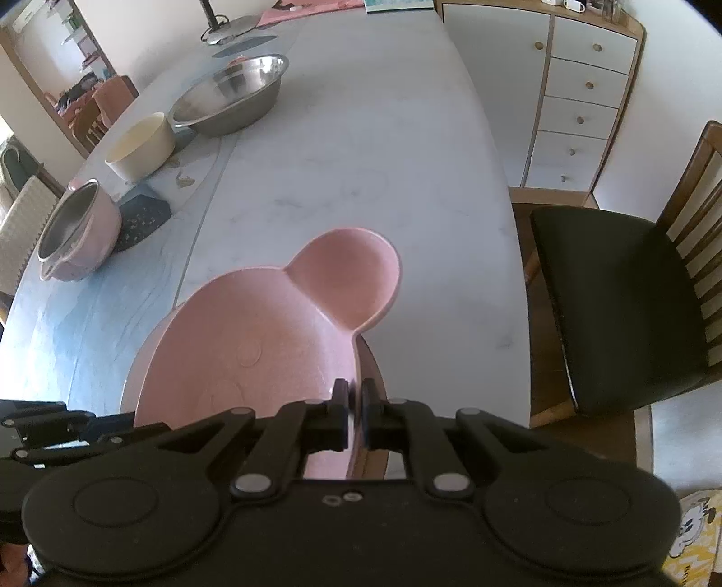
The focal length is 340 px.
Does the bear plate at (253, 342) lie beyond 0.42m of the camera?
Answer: no
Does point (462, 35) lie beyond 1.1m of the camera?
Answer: no
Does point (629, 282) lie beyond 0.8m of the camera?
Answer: no
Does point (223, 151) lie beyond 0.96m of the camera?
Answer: no
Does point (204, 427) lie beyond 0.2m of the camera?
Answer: no
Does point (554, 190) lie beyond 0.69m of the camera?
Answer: yes
